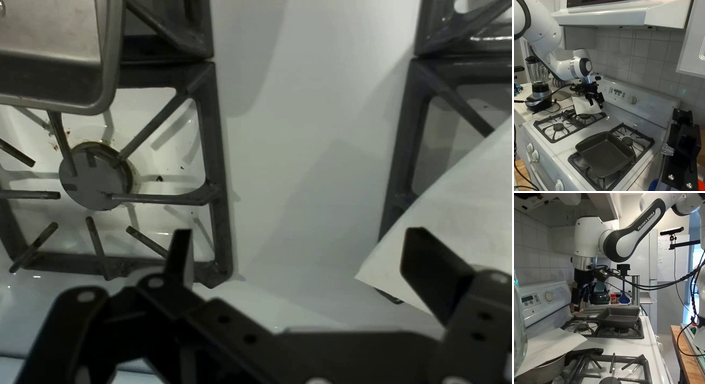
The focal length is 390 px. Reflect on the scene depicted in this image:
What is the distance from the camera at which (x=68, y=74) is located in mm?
268

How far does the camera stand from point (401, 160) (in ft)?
1.109

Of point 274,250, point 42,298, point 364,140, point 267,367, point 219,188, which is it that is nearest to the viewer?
point 267,367

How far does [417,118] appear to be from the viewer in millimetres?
317

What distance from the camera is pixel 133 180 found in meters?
0.387

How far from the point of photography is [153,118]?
0.339m

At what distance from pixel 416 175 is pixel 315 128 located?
0.330 feet

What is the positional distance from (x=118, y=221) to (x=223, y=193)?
128 mm

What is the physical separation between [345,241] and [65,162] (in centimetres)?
28.2

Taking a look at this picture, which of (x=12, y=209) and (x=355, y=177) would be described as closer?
(x=355, y=177)

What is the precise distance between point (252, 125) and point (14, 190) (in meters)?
0.272

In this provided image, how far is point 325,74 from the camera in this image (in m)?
0.307

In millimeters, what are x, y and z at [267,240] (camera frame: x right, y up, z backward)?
(11, -50, -403)

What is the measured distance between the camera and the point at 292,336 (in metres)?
0.091

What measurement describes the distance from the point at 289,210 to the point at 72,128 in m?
0.219

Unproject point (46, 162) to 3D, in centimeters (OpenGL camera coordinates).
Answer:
(-21.2, 3.0, -38.0)

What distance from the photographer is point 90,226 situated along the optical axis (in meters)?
0.419

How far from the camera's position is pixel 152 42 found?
293 millimetres

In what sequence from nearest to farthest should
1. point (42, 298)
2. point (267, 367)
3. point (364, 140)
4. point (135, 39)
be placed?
1. point (267, 367)
2. point (135, 39)
3. point (364, 140)
4. point (42, 298)

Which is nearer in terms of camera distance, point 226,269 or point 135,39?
point 135,39

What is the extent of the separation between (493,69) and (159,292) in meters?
0.280

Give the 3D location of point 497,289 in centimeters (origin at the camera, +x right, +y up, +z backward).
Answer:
(6.7, -2.7, -11.5)
